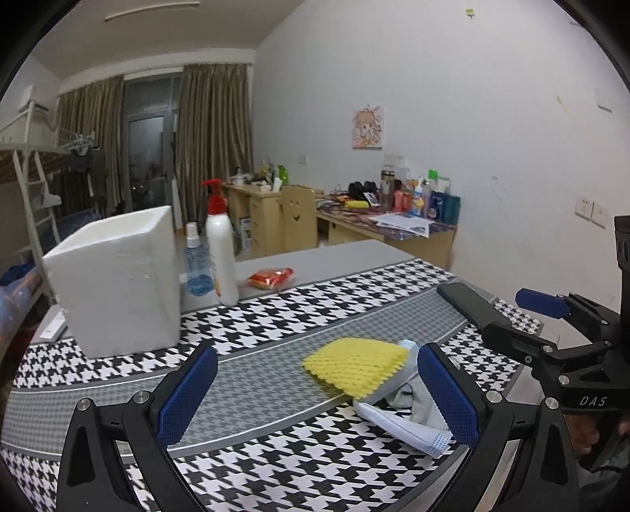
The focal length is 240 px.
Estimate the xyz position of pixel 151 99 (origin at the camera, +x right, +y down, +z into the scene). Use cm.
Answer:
(-252.1, -266.2, 231.2)

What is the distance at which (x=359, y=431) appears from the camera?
19.1 centimetres

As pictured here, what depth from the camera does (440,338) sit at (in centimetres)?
31.3

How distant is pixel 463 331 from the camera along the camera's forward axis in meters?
0.324

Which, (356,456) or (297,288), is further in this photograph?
(297,288)

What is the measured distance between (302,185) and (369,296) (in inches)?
83.72

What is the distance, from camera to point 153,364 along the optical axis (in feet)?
0.796

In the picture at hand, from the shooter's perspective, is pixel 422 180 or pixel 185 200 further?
pixel 185 200

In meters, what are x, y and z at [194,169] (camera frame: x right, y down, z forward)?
(-1.822, -1.553, 3.050)

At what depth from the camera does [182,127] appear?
8.776ft

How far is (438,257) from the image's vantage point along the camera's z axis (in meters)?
1.087

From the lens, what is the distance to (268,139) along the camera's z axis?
2808 millimetres

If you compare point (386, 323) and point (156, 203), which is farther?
point (156, 203)

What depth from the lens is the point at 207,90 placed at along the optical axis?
2.588m

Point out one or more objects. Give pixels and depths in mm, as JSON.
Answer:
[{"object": "white foam box", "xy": [118, 280], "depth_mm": 209}, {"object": "white pump bottle", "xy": [221, 252], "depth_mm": 338}]

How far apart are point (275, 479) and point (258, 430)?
0.054 metres

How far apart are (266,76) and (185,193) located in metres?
2.081

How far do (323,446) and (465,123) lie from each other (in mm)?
1345
